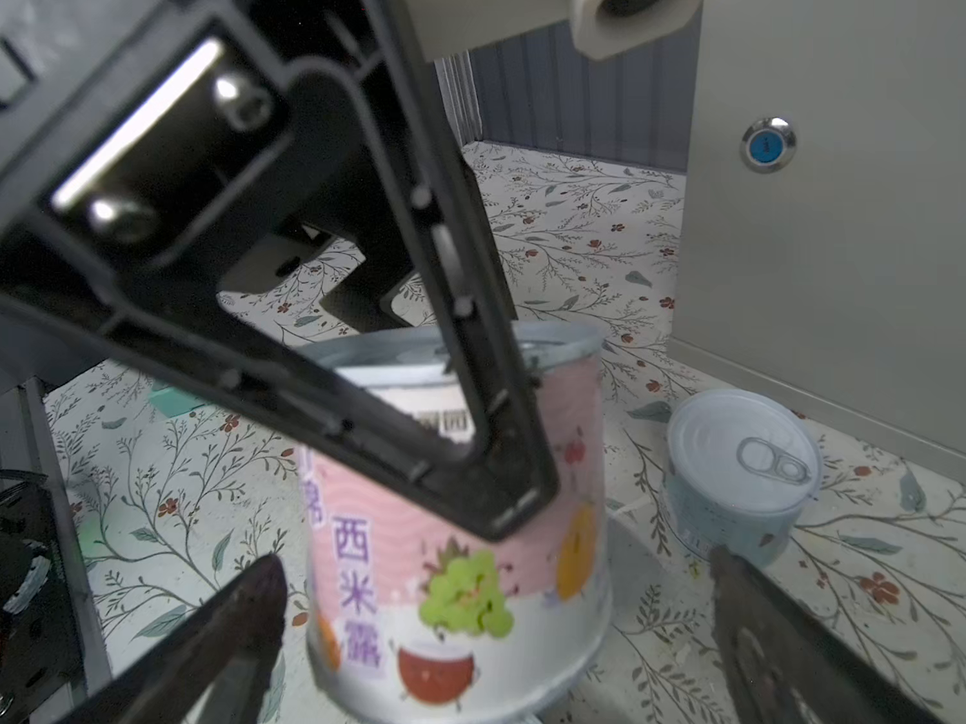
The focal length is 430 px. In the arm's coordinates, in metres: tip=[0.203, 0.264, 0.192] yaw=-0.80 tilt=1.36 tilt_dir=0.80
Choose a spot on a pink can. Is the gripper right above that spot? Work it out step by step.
Pink can: at (457, 627)
Spot straight below the gripper: (496, 579)
Gap right in the image ≈ -0.004 m
Gap up in the image ≈ -0.014 m
Image right, in the arm's axes = (cos(yaw), sin(yaw)) = (cos(-0.80), sin(-0.80)) = (0.697, -0.717)
Image up, in the arm's axes = (-sin(yaw), cos(yaw)) = (0.717, 0.697)
Move = gap right × image right + gap up × image up = -0.004 × (0.697, -0.717) + (-0.014) × (0.717, 0.697) = (-0.013, -0.007) m
Target = tip + move = (0.203, 0.264) + (-0.013, -0.007) = (0.190, 0.257) m
Length of the move = √((-0.013)² + (-0.007)²) = 0.015 m
Lined up (within 0.02 m)? 0.015 < 0.02, so yes
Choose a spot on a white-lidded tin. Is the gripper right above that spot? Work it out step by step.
White-lidded tin: at (745, 456)
Spot straight below the gripper: (496, 579)
Gap right in the image ≈ 0.115 m
Gap up in the image ≈ 0.097 m
Image right, in the arm's axes = (cos(yaw), sin(yaw)) = (cos(-0.80), sin(-0.80)) = (0.697, -0.717)
Image up, in the arm's axes = (-sin(yaw), cos(yaw)) = (0.717, 0.697)
Move = gap right × image right + gap up × image up = 0.115 × (0.697, -0.717) + 0.097 × (0.717, 0.697) = (0.150, -0.015) m
Target = tip + move = (0.203, 0.264) + (0.150, -0.015) = (0.353, 0.249) m
Length of the move = √(0.150² + (-0.015)²) = 0.151 m
Lined up (within 0.02 m)? 0.151 ≥ 0.02, so no
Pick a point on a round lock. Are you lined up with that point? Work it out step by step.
Round lock: at (767, 146)
Spot straight below the gripper: (496, 579)
Gap right in the image ≈ 0.145 m
Gap up in the image ≈ 0.190 m
Image right, in the arm's axes = (cos(yaw), sin(yaw)) = (cos(-0.80), sin(-0.80)) = (0.697, -0.717)
Image up, in the arm's axes = (-sin(yaw), cos(yaw)) = (0.717, 0.697)
Move = gap right × image right + gap up × image up = 0.145 × (0.697, -0.717) + 0.190 × (0.717, 0.697) = (0.237, 0.028) m
Target = tip + move = (0.203, 0.264) + (0.237, 0.028) = (0.440, 0.292) m
Length of the move = √(0.237² + 0.028²) = 0.239 m
Lined up (within 0.02 m)? 0.239 ≥ 0.02, so no
